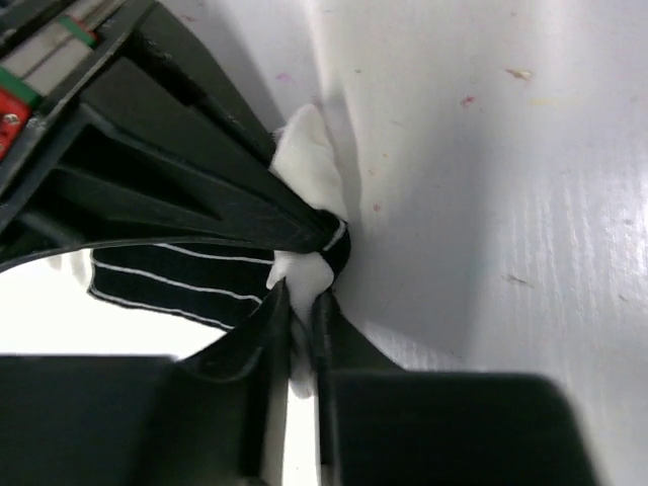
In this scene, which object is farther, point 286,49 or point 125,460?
point 286,49

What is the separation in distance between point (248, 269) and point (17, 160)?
0.297 feet

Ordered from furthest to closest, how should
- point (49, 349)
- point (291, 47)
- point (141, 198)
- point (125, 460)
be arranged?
point (49, 349), point (291, 47), point (141, 198), point (125, 460)

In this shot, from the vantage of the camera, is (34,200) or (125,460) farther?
(34,200)

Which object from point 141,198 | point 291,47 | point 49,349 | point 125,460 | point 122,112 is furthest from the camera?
point 49,349

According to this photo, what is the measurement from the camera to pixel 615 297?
4.26 inches

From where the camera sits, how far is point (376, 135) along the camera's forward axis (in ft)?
0.426

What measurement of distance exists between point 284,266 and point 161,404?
0.350 ft

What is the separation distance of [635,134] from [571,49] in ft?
0.088

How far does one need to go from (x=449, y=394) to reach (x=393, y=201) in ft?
0.341

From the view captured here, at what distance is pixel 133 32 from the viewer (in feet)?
0.318

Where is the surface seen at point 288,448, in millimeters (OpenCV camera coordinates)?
(-9, 50, 98)

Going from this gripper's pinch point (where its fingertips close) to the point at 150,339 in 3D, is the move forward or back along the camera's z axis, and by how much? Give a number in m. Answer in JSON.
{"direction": "forward", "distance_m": 0.064}

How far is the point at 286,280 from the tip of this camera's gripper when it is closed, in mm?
15

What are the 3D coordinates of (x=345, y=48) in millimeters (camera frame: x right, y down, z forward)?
(8, -64, 128)

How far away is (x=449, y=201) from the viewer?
12.4cm

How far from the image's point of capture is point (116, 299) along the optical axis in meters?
0.204

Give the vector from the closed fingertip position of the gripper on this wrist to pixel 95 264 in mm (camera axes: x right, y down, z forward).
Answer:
(-108, -8, 48)

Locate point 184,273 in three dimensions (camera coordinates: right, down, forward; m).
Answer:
(-0.062, 0.013, 0.178)

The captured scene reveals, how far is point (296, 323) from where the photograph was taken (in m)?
0.109

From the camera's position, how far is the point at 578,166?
10.5 centimetres

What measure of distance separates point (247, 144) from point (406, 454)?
0.101m

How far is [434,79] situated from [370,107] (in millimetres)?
22

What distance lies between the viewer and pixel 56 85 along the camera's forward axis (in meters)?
0.077

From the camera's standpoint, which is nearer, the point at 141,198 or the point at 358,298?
the point at 141,198

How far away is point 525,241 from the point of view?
116 millimetres

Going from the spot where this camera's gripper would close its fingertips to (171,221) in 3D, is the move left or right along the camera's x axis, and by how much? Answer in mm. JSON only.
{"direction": "left", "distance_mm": 43}
